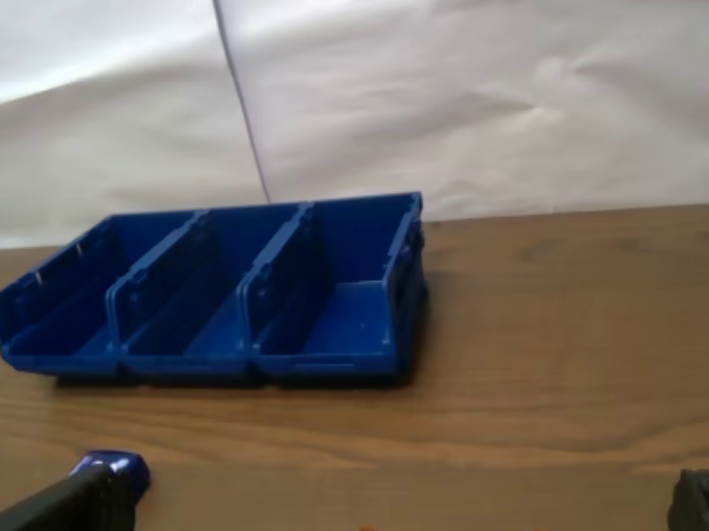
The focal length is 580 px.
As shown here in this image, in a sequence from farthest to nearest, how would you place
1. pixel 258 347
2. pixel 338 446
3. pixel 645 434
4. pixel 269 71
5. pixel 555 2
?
pixel 269 71 > pixel 555 2 > pixel 258 347 > pixel 338 446 > pixel 645 434

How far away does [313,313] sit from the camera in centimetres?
47.3

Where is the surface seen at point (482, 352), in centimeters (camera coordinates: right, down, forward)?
(9.1, 6.2, 40.7)

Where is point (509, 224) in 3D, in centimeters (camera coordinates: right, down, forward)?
(15.8, -4.1, 58.4)

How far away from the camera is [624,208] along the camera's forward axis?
0.564 metres

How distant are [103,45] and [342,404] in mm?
458

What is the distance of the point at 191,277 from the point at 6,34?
367 mm

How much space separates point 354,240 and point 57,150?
39.3 cm

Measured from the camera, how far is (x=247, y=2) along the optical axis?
56.2 centimetres

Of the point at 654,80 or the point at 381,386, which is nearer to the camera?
the point at 381,386

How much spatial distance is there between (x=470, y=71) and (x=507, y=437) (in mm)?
351

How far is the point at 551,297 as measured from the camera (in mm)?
450

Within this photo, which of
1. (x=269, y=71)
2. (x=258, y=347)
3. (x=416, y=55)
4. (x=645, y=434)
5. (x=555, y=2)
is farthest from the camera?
(x=269, y=71)

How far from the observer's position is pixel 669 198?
1.798 feet

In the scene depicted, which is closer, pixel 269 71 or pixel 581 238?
pixel 581 238

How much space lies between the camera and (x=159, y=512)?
333 mm

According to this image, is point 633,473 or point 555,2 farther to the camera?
point 555,2

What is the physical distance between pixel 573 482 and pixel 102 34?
0.593 meters

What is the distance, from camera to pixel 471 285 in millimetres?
493

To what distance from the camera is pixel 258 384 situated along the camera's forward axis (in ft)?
1.384

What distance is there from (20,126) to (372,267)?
0.451m

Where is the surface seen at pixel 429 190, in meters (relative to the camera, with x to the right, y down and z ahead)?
(0.078, -0.077, 0.605)

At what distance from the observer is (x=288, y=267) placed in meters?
0.440
